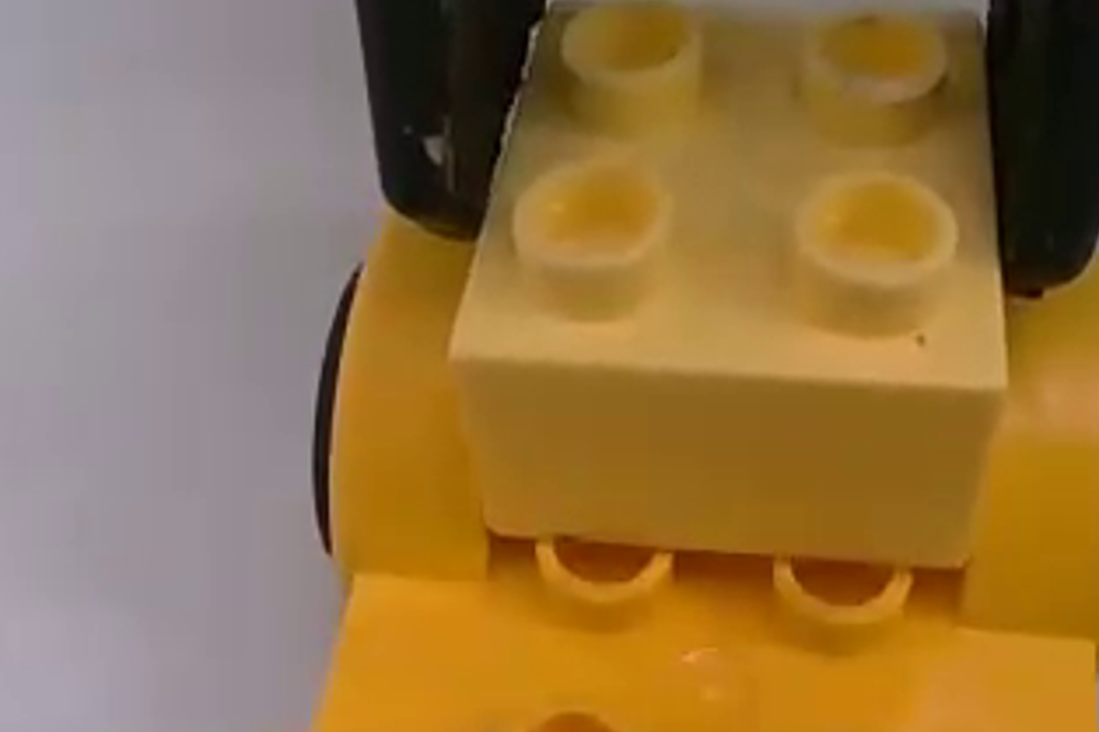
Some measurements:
* **width of the pale yellow brick:** 1.3 in
